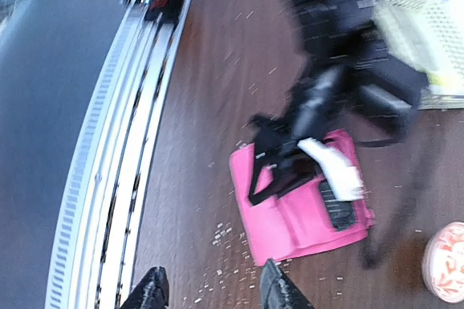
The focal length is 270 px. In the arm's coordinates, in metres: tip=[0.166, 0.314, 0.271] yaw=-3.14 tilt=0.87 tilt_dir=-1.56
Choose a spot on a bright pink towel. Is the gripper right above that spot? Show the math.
Bright pink towel: at (288, 227)
Spot straight below the gripper: (218, 265)
Gap right in the picture ~ 0.086 m
Gap up in the picture ~ 0.043 m
Picture right, in the arm's axes = (cos(yaw), sin(yaw)) = (cos(-3.14), sin(-3.14)) = (-1.000, -0.002)
Picture up, in the arm's axes = (-sin(yaw), cos(yaw)) = (0.002, -1.000)
Move = gap right * picture right + gap up * picture up = 0.086 * (-1.000, -0.002) + 0.043 * (0.002, -1.000) = (-0.086, -0.043) m
Goal = tip + move = (0.166, 0.314) + (-0.086, -0.043) = (0.080, 0.271) m
Length of the move = sqrt((-0.086)**2 + (-0.043)**2) = 0.096 m
Lined up (within 0.02 m)? 0.096 >= 0.02, so no
